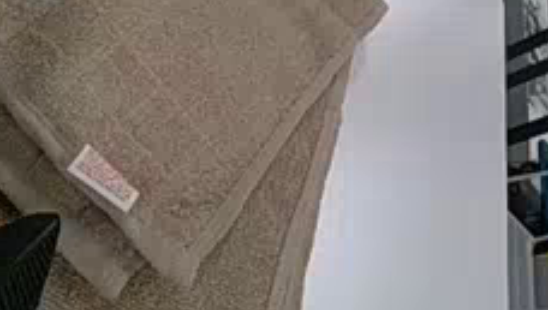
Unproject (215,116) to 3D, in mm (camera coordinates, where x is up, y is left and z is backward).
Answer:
(19, 29, -258)

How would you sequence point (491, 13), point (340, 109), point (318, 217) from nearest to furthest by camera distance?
point (318, 217) < point (340, 109) < point (491, 13)

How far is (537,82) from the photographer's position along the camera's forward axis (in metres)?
3.20

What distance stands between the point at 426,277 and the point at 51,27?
0.28 metres

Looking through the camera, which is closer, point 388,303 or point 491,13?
point 388,303

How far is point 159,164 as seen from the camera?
0.23 metres

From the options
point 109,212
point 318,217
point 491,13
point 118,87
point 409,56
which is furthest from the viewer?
point 491,13

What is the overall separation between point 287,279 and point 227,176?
6.0cm

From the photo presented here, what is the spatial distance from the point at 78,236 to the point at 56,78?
64 mm

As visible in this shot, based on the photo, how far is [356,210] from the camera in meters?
0.34

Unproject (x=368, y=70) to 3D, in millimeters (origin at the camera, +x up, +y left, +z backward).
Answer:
(65, -72, -398)

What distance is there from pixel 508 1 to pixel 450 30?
3350 mm

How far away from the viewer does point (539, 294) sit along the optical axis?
2.15 meters

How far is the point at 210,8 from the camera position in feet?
0.91

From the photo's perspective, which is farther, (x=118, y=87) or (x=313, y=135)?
(x=313, y=135)

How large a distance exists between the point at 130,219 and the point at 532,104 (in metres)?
3.24

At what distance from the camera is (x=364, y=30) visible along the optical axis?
0.36 meters

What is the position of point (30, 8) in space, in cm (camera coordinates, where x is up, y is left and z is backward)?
(6.1, 10.2, -21.0)

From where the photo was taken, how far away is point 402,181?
38.0 cm

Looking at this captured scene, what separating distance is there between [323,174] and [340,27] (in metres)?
0.11

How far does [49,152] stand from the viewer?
0.19 m

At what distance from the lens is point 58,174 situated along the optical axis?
0.20 meters
